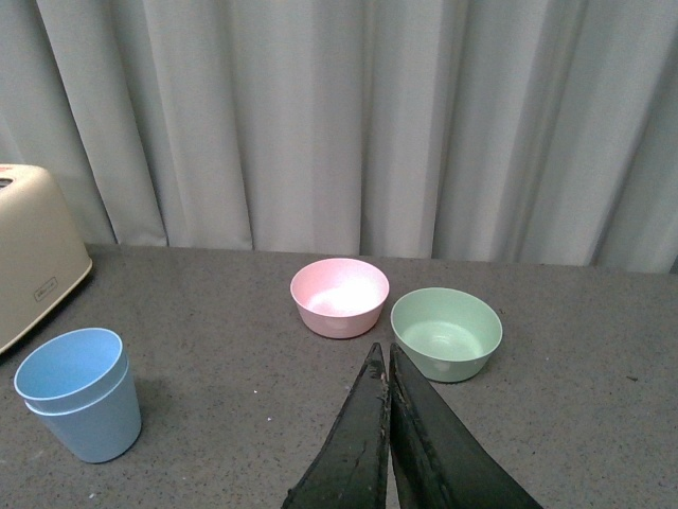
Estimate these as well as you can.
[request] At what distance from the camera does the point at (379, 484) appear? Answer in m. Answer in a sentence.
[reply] I'd say 0.062 m.
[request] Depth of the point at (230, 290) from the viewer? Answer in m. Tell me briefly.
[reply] 0.590 m, roughly.
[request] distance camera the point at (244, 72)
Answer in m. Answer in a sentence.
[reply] It's roughly 0.542 m from the lens.
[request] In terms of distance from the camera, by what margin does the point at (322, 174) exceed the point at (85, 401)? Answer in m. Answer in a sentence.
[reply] The point at (322, 174) sits 0.271 m further back.
